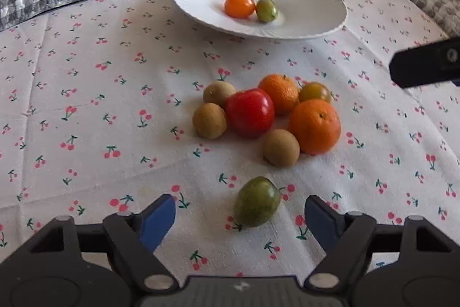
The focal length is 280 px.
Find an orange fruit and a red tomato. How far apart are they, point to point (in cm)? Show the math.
Orange fruit: at (314, 124), depth ≈ 20.5 cm
Red tomato: at (249, 110), depth ≈ 21.2 cm
Difference in the image plane ≈ 5.0 cm
Depth difference = 21.2 - 20.5 = 0.7 cm
Distance = √(difference in the image plane² + depth difference²) = √(5.0² + 0.7²) = 5.0 cm
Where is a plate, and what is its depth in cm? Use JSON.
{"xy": [310, 10], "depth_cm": 33.6}
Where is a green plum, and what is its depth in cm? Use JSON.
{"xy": [258, 200], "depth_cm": 16.0}
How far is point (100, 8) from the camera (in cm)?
33.8
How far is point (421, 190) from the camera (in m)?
0.211
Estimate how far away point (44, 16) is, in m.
0.322
